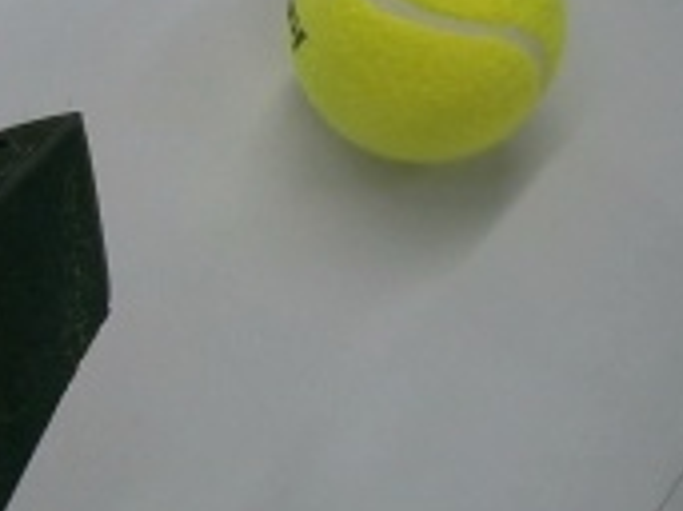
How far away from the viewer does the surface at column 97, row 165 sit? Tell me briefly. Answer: I'd say 22.0 centimeters.
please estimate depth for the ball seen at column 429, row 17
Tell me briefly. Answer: About 18.0 centimeters from the camera.
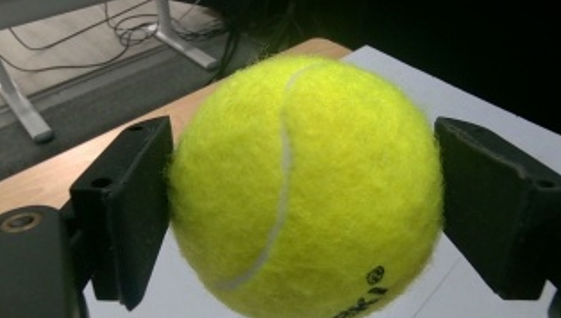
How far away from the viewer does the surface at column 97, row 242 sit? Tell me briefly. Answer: I'd say 7.7 centimeters.
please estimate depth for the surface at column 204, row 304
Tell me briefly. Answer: About 30.5 centimeters from the camera.
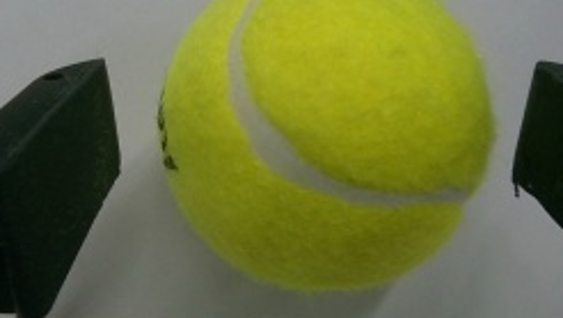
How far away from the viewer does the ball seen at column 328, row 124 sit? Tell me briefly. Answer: I'd say 7.3 centimeters.
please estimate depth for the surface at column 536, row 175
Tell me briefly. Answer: About 9.3 centimeters from the camera.
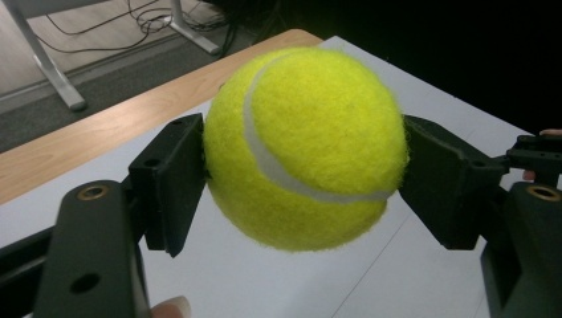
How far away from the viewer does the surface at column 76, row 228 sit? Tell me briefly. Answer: I'd say 6.1 centimeters.
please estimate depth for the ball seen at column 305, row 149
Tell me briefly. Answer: About 8.2 centimeters from the camera.
